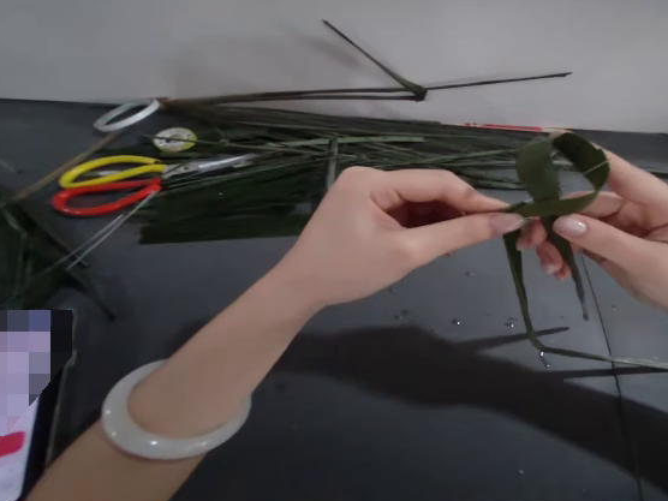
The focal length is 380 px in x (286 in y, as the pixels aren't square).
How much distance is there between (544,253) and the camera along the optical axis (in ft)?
0.550

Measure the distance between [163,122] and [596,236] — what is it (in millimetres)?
621

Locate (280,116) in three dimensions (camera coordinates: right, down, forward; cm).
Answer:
(-7.0, -24.3, 53.7)

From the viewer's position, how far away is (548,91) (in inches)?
17.21

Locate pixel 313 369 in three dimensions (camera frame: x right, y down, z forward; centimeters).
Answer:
(-1.2, 12.5, 33.5)

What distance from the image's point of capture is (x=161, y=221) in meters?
0.462

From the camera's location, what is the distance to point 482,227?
154 mm

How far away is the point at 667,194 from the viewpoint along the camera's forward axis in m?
0.134

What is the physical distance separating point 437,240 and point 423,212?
46 mm

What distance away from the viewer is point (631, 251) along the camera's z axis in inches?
5.51

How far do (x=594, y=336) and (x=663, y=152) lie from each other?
398 millimetres

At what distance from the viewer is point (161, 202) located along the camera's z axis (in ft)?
1.532

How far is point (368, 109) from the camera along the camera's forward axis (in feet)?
1.710

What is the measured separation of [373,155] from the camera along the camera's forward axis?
0.466m

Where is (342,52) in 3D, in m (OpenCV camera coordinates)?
(0.009, -0.311, 0.440)

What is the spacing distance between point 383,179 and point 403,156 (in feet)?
1.071
